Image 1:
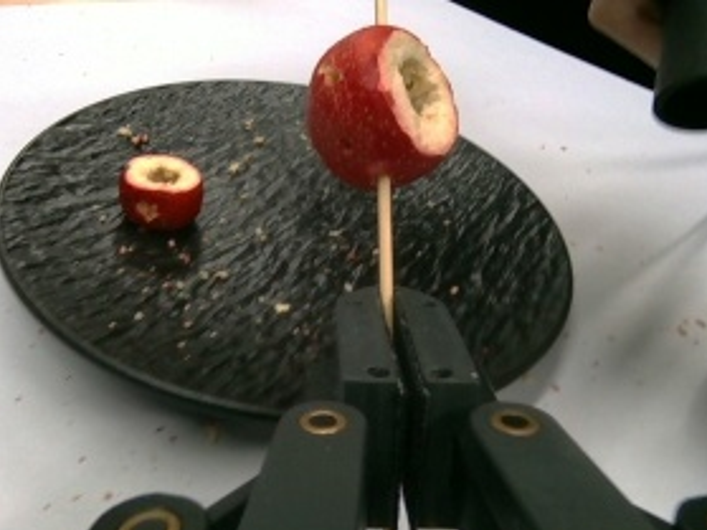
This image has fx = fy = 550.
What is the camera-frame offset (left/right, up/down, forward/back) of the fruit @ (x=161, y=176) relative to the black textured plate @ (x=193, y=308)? Left: 2.0 cm, up: 4.8 cm, forward: 3.0 cm
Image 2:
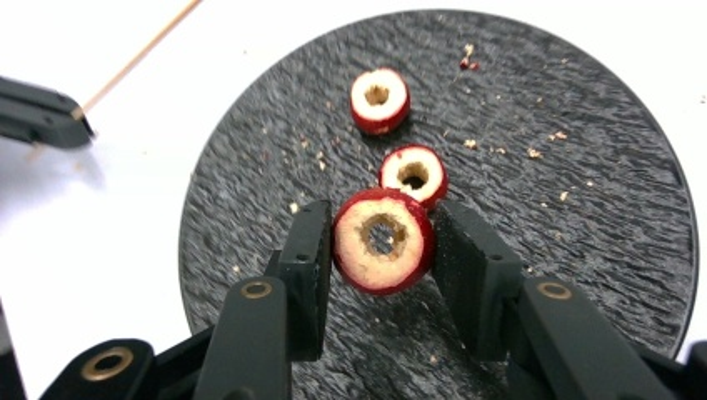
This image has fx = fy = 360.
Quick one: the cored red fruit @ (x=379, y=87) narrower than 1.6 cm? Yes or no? No
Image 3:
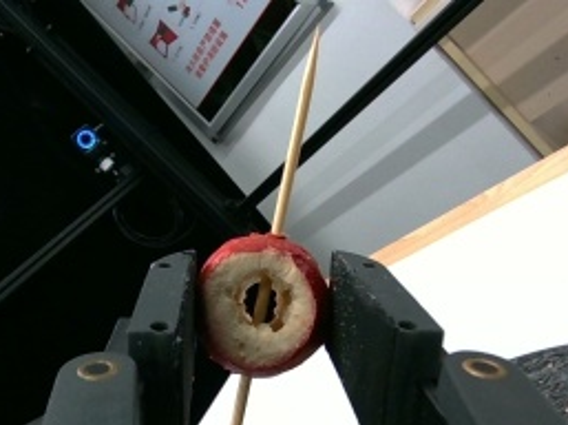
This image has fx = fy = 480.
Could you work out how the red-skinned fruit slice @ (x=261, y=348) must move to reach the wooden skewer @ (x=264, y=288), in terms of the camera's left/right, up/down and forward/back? Right: 0.1 cm, up: 1.3 cm, forward: 1.0 cm
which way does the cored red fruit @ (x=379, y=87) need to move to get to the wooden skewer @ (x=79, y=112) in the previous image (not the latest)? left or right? Left
